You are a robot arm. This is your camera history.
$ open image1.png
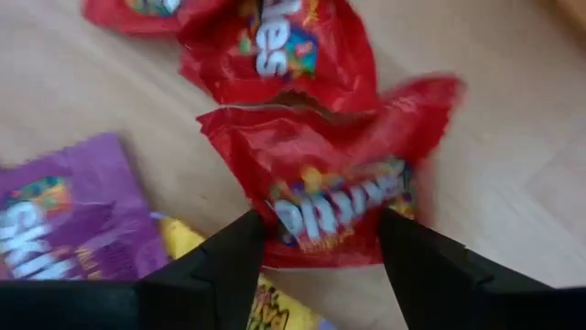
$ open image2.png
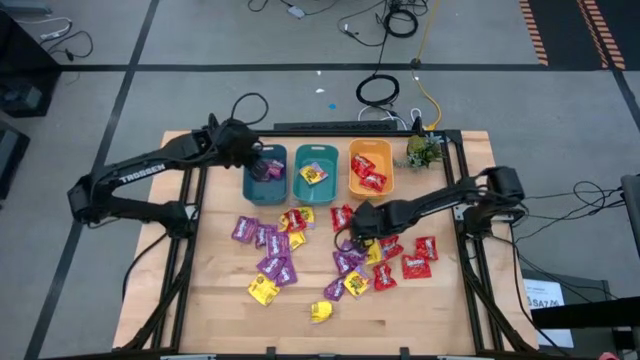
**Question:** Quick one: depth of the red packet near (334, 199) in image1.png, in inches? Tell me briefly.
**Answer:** Somewhere near 3.3 in.

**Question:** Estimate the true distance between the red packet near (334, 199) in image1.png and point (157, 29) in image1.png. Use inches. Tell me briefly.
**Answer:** My estimate is 2.8 in.

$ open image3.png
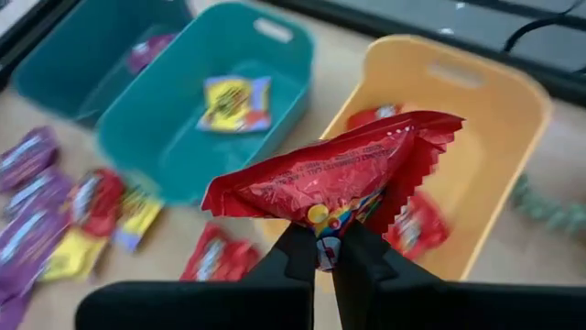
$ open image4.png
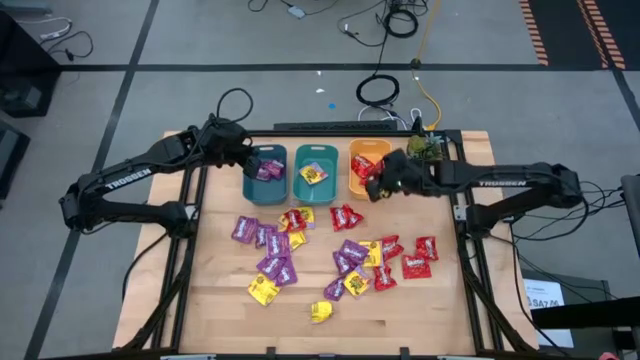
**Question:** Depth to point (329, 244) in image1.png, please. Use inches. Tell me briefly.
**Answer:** Approximately 3.5 in.

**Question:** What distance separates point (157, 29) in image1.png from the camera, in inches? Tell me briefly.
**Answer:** Roughly 3.4 in from the viewpoint.

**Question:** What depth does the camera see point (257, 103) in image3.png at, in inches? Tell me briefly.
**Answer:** Approximately 13.1 in.

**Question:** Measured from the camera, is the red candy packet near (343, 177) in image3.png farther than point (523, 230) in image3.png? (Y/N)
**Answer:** N

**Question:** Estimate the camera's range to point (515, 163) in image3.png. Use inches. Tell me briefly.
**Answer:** About 7.8 in.

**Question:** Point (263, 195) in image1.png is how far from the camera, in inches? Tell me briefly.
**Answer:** Close to 3.5 in.

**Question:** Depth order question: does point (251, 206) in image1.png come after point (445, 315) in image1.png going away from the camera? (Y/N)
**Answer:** Y

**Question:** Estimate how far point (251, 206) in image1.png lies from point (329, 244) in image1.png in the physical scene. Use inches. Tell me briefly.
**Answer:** Approximately 1.4 in.

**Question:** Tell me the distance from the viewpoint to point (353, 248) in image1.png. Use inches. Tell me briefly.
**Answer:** It's 3.7 in away.

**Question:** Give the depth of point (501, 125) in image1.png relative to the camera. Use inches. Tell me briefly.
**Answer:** Roughly 4.2 in.

